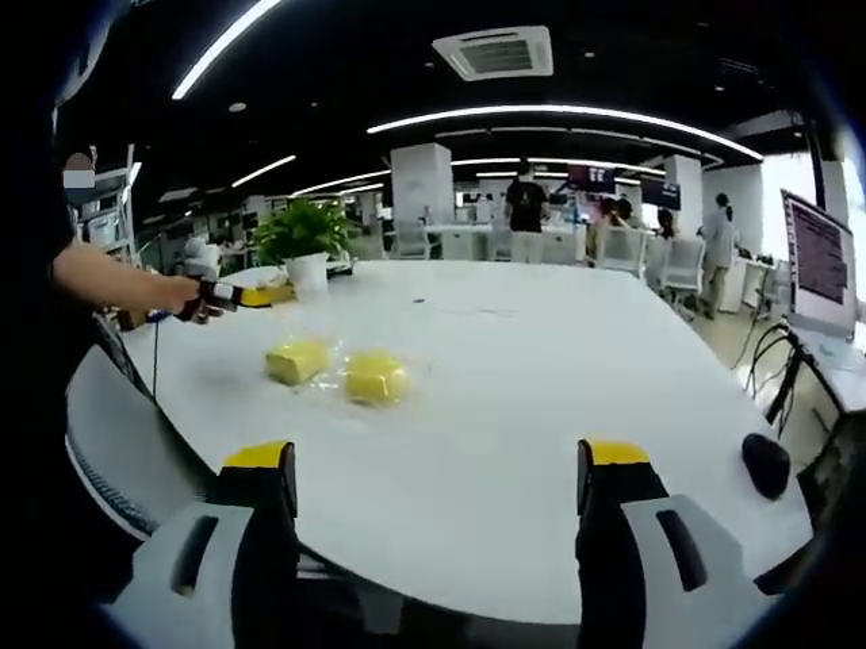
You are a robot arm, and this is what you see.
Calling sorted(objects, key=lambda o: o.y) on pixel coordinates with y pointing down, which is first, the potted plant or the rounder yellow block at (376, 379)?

the potted plant

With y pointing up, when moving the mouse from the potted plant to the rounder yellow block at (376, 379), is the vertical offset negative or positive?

negative

